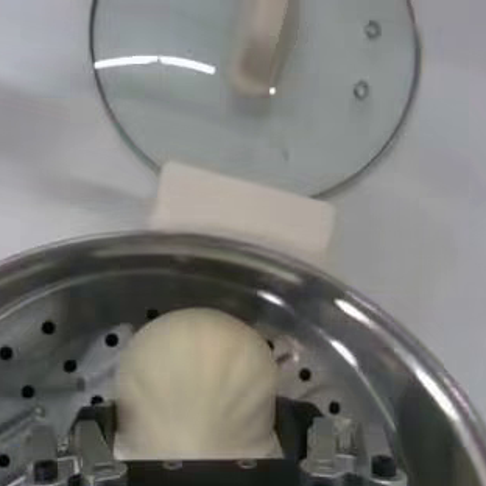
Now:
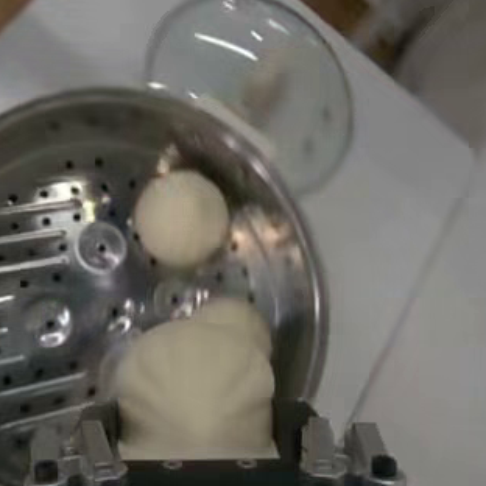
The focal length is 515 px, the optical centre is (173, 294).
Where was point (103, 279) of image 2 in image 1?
out of view
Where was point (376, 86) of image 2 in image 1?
out of view
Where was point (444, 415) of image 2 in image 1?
out of view
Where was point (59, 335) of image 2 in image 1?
out of view
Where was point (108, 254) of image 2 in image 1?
hidden
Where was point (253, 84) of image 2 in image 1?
[249, 42]
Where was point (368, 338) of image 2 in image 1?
out of view
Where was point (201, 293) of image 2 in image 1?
hidden
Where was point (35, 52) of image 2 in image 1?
out of view
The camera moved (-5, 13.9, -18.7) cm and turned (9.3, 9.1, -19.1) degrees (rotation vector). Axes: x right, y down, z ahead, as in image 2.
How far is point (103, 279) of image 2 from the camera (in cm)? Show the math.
Match in image 1: out of view, so can't triangulate
Depth ≈ 41.5 cm
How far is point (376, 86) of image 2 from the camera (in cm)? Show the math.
Match in image 1: out of view, so can't triangulate
Depth ≈ 71.7 cm
